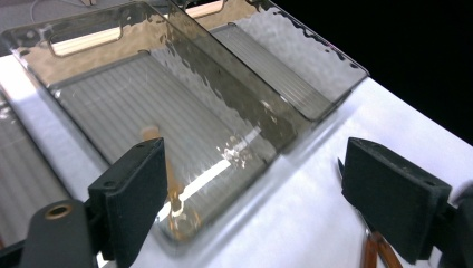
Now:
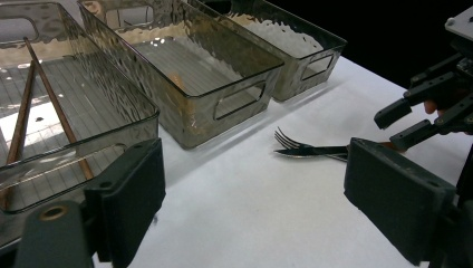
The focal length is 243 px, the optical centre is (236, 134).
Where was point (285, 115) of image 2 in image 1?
[290, 176]
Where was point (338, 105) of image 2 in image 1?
hidden
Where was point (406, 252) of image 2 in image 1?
on the gripper
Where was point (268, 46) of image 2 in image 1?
[275, 96]
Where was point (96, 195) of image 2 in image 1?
on the gripper
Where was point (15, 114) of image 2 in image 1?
out of view
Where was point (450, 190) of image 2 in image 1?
on the gripper
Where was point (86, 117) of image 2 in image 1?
hidden
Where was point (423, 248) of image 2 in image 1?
on the gripper
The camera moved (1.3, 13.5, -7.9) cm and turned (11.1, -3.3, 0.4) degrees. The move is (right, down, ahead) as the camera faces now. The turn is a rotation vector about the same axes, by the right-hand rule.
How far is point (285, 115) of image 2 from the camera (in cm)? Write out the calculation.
Same point in image 1: (290, 176)
Lens distortion: small
With the camera's turn undone = (290, 176) rotated by (-11.1, 3.3, -0.4) degrees = (309, 227)
Shift in y = 227 - 115 = 112 px
Pixels from centre = 227 - 134 = 93 px
Depth = (focal length * move down - pixels from centre * move ahead) / shift = (243 * 13.5 - 93 * (-7.9)) / 112 = (3280.5 - (-734.7)) / 112 = 4015.2 / 112 = 35.9 cm
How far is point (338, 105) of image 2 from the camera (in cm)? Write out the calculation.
Same point in image 1: hidden, so can't triangulate
Depth ≈ 40.6 cm
